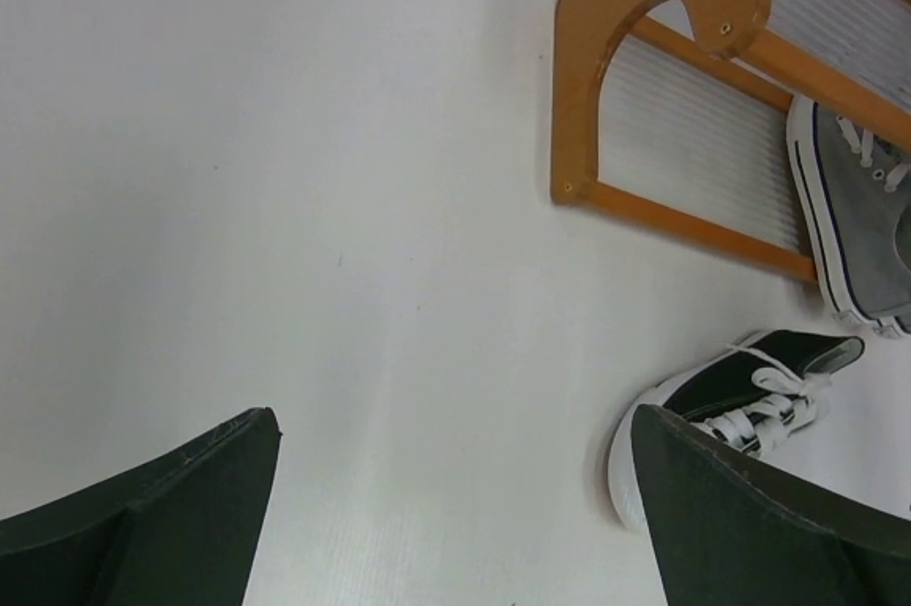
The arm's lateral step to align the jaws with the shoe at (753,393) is 8.9 inches right.
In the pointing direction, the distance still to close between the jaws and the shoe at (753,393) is 7.4 inches.
